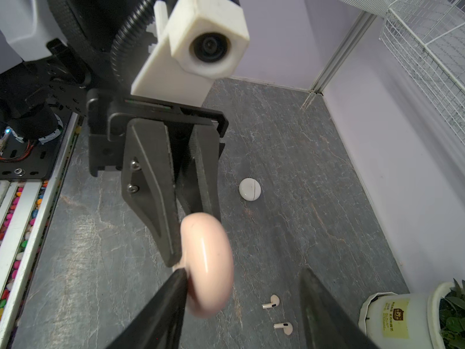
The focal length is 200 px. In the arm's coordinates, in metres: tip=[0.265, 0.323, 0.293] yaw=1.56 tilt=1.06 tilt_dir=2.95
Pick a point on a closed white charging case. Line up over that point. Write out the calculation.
Closed white charging case: at (250, 189)
Going straight down, the gripper lands at: (240, 279)
Offset right in the picture ≈ 0.105 m
Offset up in the picture ≈ 0.183 m
Picture right, in the arm's axes = (cos(yaw), sin(yaw)) = (cos(1.56), sin(1.56)) = (0.011, 1.000)
Picture up, in the arm's axes = (-sin(yaw), cos(yaw)) = (-1.000, 0.011)
Move = offset right · picture right + offset up · picture up = 0.105 · (0.011, 1.000) + 0.183 · (-1.000, 0.011) = (-0.182, 0.107) m
Target = tip + move = (0.265, 0.323) + (-0.182, 0.107) = (0.083, 0.430) m
Distance to move = √((-0.182)² + 0.107²) = 0.211 m
Lined up to begin with (within 0.02 m)? 0.211 ≥ 0.02, so no
